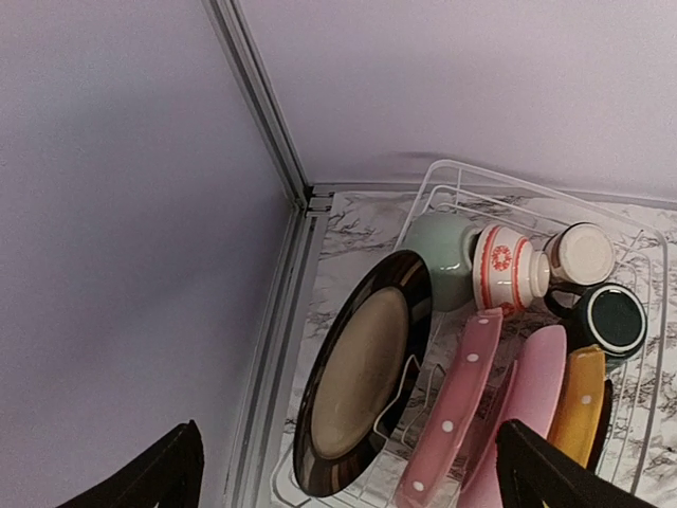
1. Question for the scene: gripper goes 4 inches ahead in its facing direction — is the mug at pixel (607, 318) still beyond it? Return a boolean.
True
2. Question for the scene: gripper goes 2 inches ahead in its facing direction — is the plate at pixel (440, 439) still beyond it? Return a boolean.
True
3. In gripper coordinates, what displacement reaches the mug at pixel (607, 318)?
9.9 inches right, 3.0 inches down, 6.6 inches forward.
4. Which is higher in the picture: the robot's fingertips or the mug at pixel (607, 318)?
The mug at pixel (607, 318).
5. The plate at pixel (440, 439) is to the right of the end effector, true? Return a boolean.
True
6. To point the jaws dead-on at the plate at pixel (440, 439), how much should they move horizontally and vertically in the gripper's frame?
2.2 inches right, 3.5 inches down.
